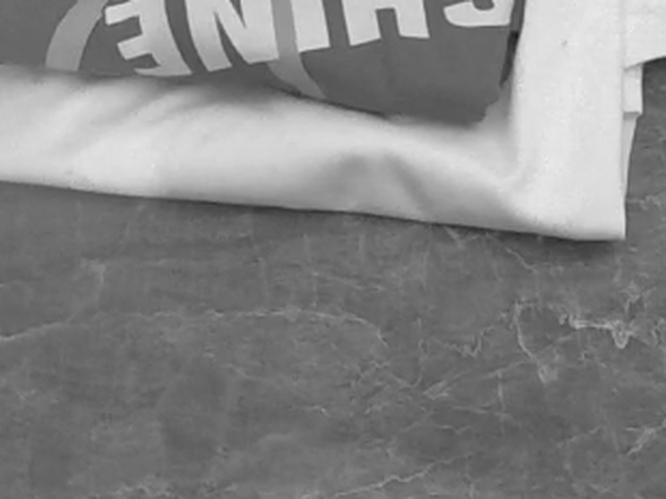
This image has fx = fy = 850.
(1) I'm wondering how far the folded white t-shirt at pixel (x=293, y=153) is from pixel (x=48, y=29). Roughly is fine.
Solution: 10 cm.
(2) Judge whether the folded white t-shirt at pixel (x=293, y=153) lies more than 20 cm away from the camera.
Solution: Yes.
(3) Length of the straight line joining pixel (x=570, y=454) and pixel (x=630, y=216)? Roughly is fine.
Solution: 8 cm.
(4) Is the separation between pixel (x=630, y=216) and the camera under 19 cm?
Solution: No.
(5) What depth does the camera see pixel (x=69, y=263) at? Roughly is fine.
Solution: 30 cm.
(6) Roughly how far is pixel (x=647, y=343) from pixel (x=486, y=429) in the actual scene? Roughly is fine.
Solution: 6 cm.
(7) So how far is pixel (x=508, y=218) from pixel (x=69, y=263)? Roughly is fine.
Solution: 15 cm.
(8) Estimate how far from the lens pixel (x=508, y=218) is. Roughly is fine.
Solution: 27 cm.
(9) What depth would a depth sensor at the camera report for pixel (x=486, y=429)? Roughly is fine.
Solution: 25 cm.
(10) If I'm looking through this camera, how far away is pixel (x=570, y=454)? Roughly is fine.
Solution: 24 cm.
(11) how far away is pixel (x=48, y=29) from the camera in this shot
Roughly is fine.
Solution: 30 cm.
